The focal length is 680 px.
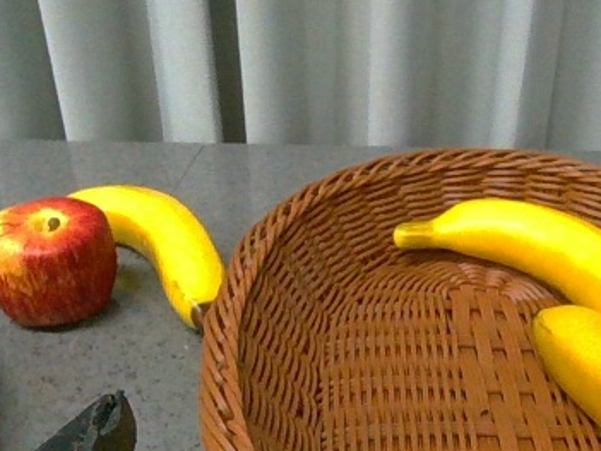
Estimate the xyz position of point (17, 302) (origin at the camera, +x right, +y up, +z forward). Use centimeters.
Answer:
(-15.2, -4.2, 37.3)

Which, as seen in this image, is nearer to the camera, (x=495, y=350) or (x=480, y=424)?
(x=480, y=424)

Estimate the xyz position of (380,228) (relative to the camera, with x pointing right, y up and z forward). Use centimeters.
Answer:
(4.9, -0.2, 41.5)

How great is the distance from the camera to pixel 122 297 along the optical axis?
41.4 cm

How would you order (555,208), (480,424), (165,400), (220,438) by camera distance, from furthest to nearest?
(555,208), (165,400), (480,424), (220,438)

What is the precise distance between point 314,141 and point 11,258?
1.188 feet

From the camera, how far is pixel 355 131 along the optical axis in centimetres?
66.0

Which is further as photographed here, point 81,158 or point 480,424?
point 81,158

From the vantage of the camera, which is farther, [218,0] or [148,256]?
[218,0]

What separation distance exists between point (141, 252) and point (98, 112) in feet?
0.886

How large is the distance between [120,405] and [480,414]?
242mm

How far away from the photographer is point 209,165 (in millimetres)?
602

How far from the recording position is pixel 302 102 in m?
0.655

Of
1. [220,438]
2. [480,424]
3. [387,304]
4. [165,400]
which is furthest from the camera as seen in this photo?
[387,304]

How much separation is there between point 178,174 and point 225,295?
0.300 m

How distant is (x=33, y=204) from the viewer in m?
0.396

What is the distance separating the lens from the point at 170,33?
24.35 inches

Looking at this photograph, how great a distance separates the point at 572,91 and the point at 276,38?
0.281 m

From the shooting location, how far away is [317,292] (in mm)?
373

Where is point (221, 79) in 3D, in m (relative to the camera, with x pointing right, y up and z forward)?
(-0.072, 0.134, 0.640)

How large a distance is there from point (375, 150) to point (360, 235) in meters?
0.244

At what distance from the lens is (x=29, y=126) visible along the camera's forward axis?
68.0cm

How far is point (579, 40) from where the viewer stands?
61.1 cm
